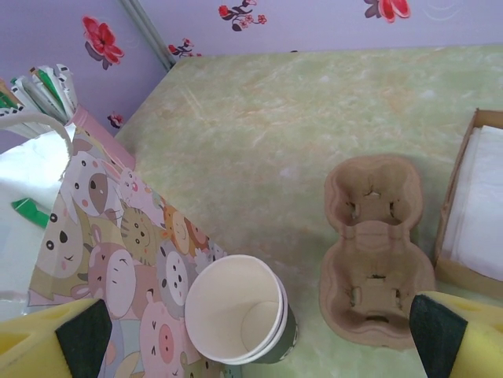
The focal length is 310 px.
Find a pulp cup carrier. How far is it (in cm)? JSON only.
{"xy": [376, 252], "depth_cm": 31.5}
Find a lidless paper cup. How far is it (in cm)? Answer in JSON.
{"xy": [240, 311], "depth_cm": 34.4}
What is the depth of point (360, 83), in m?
0.534
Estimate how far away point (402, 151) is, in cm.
42.7
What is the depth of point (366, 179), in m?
0.384
